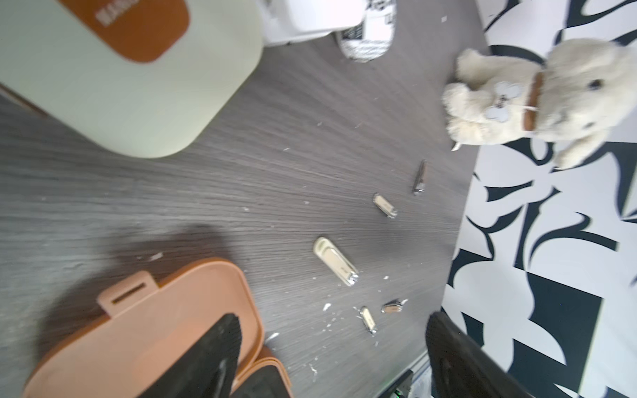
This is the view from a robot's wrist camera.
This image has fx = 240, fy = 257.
Which is more close to camera, the spot at pixel 299,372 or the closed cream case at pixel 132,100? Answer: The closed cream case at pixel 132,100
camera distance: the spot at pixel 583,150 less than the spot at pixel 248,18? Answer: No
Give me the range from the camera to the spot at pixel 102,196. Answer in centimetres. Say it as you would aloud. Answer: Thirteen centimetres
